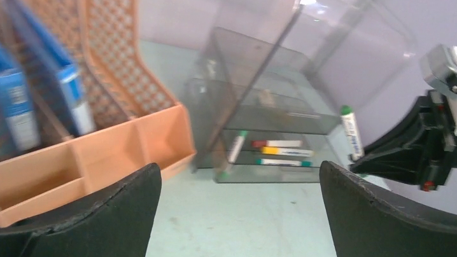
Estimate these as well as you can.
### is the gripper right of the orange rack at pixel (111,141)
yes

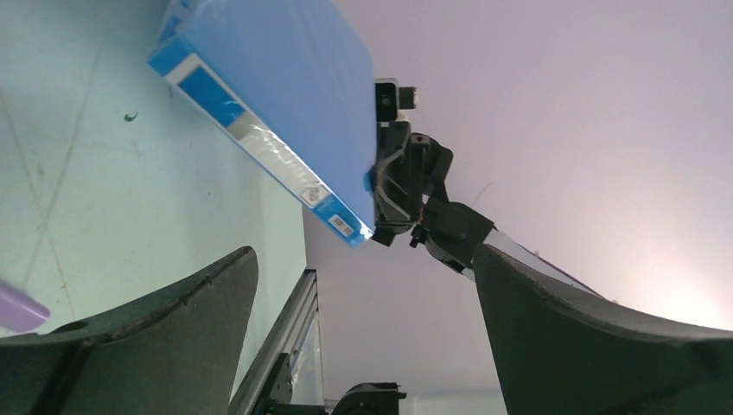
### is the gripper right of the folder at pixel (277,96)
yes

